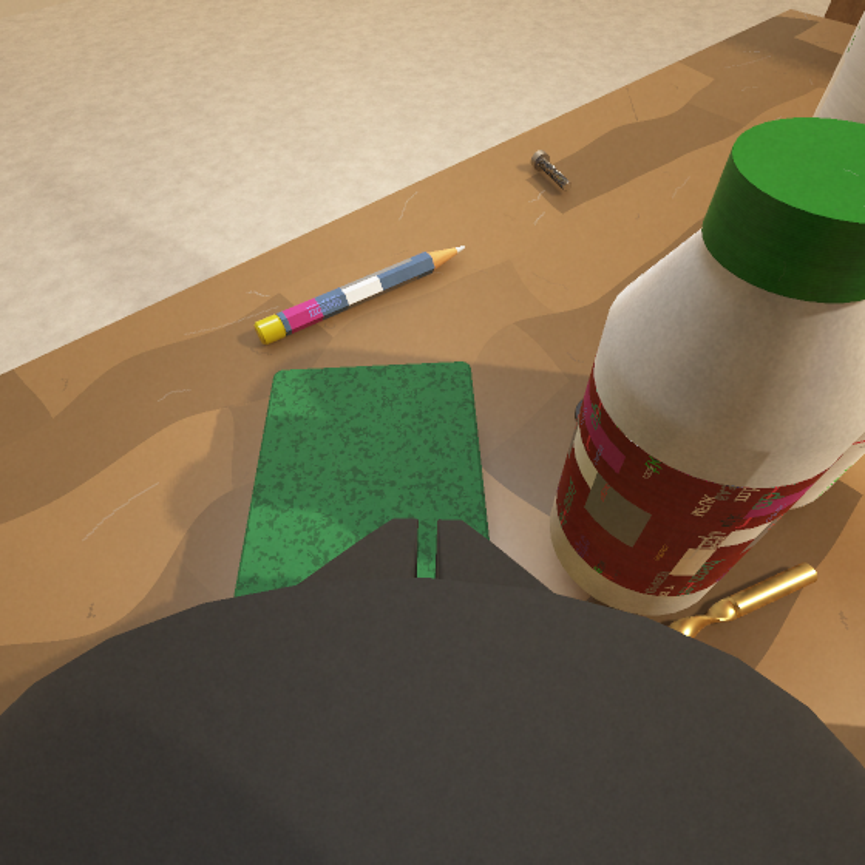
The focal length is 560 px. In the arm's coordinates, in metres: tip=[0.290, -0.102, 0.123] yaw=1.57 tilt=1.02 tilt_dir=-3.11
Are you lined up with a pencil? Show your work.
Pencil: at (351, 295)
Going straight down, the gripper lands at: (431, 604)
Offset right in the image ~ -0.038 m
Offset up in the image ~ 0.138 m
Image right, in the arm's axes = (cos(yaw), sin(yaw)) = (cos(1.57), sin(1.57)) = (0.001, 1.000)
Image up, in the arm's axes = (-sin(yaw), cos(yaw)) = (-1.000, 0.001)
Move = offset right * image right + offset up * image up = -0.038 * (0.001, 1.000) + 0.138 * (-1.000, 0.001) = (-0.138, -0.038) m
Goal = tip + move = (0.290, -0.102) + (-0.138, -0.038) = (0.152, -0.140) m
Distance to move = sqrt((-0.138)**2 + (-0.038)**2) = 0.143 m
Lined up (within 0.02 m)? 0.143 >= 0.02, so no
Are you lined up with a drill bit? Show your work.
Drill bit: at (749, 600)
Going straight down, the gripper lands at: (431, 604)
Offset right in the image ~ 0.087 m
Offset up in the image ~ 0.009 m
Image right, in the arm's axes = (cos(yaw), sin(yaw)) = (cos(1.57), sin(1.57)) = (0.001, 1.000)
Image up, in the arm's axes = (-sin(yaw), cos(yaw)) = (-1.000, 0.001)
Move = offset right * image right + offset up * image up = 0.087 * (0.001, 1.000) + 0.009 * (-1.000, 0.001) = (-0.009, 0.087) m
Goal = tip + move = (0.290, -0.102) + (-0.009, 0.087) = (0.281, -0.015) m
Distance to move = sqrt((-0.009)**2 + 0.087**2) = 0.087 m
Lined up (within 0.02 m)? 0.087 >= 0.02, so no
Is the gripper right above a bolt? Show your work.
Bolt: at (544, 166)
Going straight down, the gripper lands at: (431, 604)
Offset right in the image ~ 0.054 m
Offset up in the image ~ 0.244 m
Image right, in the arm's axes = (cos(yaw), sin(yaw)) = (cos(1.57), sin(1.57)) = (0.001, 1.000)
Image up, in the arm's axes = (-sin(yaw), cos(yaw)) = (-1.000, 0.001)
Move = offset right * image right + offset up * image up = 0.054 * (0.001, 1.000) + 0.244 * (-1.000, 0.001) = (-0.244, 0.054) m
Goal = tip + move = (0.290, -0.102) + (-0.244, 0.054) = (0.046, -0.048) m
Distance to move = sqrt((-0.244)**2 + 0.054**2) = 0.250 m
Lined up (within 0.02 m)? 0.250 >= 0.02, so no
